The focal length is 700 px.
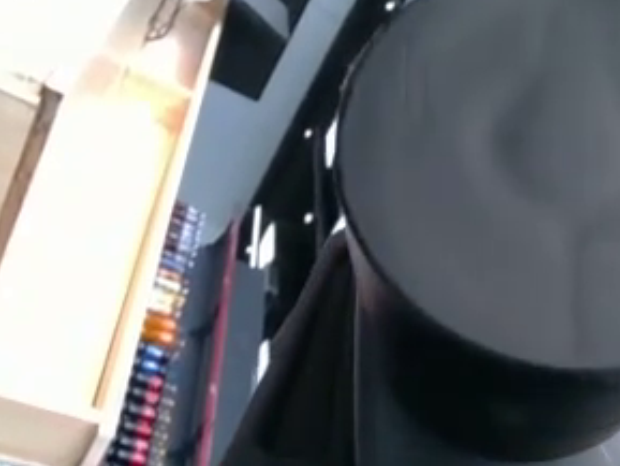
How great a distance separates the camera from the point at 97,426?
91.7 cm

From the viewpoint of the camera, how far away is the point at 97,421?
0.92 metres

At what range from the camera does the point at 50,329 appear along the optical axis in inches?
42.59

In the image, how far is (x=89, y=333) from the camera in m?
1.11
